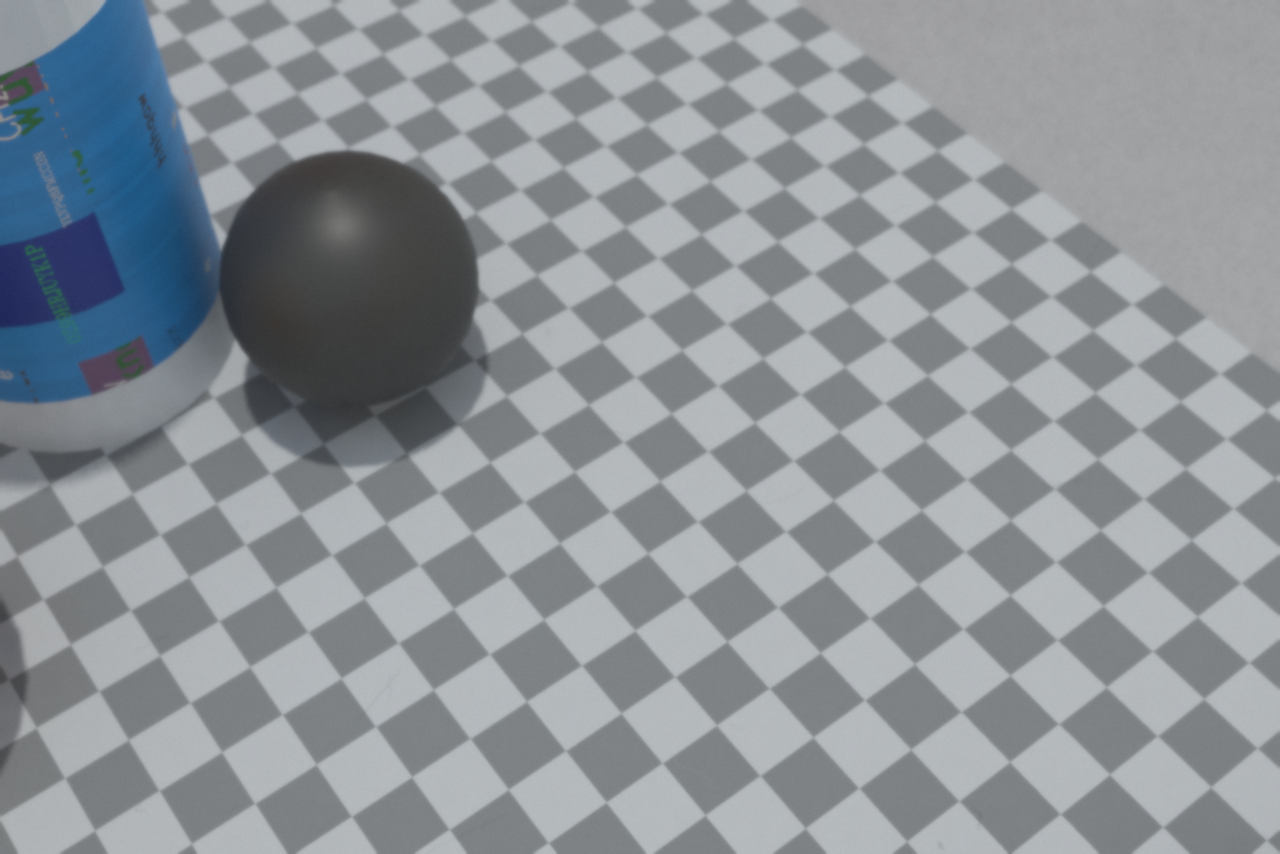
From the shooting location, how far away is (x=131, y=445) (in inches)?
11.96

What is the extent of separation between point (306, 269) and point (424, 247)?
0.82 inches

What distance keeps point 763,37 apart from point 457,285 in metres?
0.127

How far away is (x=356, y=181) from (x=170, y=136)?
33 millimetres

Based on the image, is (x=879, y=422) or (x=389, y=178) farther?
(x=879, y=422)

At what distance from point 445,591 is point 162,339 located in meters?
0.070

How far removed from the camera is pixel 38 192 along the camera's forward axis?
0.255 meters

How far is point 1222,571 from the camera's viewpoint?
284mm

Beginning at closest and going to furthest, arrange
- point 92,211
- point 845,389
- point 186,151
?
point 92,211
point 186,151
point 845,389

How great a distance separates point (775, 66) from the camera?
369 millimetres

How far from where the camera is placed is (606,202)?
0.342m

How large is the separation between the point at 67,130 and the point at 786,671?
0.146m

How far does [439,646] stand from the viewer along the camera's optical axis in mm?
276

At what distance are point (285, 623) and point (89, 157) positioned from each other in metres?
0.085

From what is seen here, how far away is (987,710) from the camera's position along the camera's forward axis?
0.879 ft

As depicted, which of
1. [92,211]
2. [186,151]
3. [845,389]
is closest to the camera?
[92,211]

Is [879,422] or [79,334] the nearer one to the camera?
[79,334]

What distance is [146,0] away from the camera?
0.386m

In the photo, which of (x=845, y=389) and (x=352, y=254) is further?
(x=845, y=389)

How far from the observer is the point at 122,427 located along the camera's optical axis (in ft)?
0.989

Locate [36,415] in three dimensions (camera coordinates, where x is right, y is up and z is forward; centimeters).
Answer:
(-11.1, 0.2, 29.4)

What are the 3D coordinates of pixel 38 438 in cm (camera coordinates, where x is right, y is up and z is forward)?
(-11.3, -0.2, 30.0)

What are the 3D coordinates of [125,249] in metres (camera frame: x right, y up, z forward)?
(-0.088, 0.030, 0.274)
